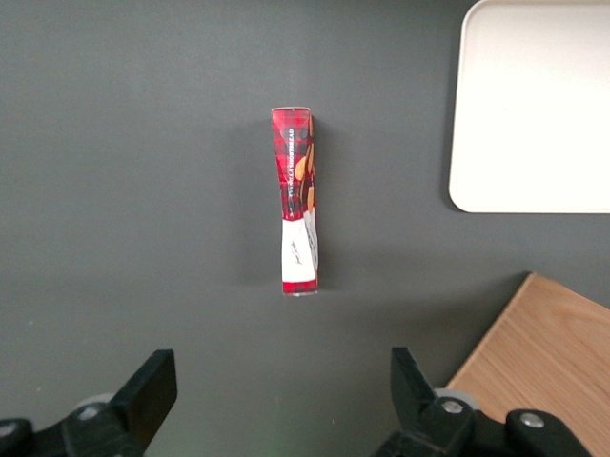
Looking at pixel (290, 269) and pixel (57, 400), what sits nearer the lens is pixel (290, 269).
Ranking pixel (216, 188) and pixel (414, 363) by depth, the farther comes out as pixel (216, 188).
Pixel (258, 226) lies at roughly 20.4 inches from the camera.
From the viewpoint of this photo, pixel (30, 195) is 20.2 inches away.
Measured from the camera, pixel (133, 207) is 20.2 inches away.
The real-world distance between pixel (30, 195) and pixel (414, 363) is approximately 22.8 inches.
Straight-line distance, pixel (57, 400) to pixel (290, 269): 18.4 inches.
